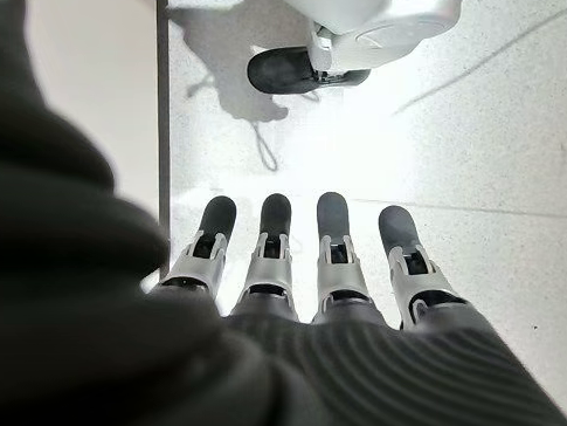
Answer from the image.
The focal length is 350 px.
point x=233, y=135 camera range: 53.5 centimeters
measured distance point x=124, y=43 to point x=313, y=197: 32.8 centimeters
point x=124, y=43 observed depth: 36.8 centimeters
distance from point x=233, y=135 to point x=228, y=184: 7.7 centimeters
point x=313, y=197 distance from viewpoint: 55.4 centimeters
camera depth of point x=250, y=13: 49.8 centimeters
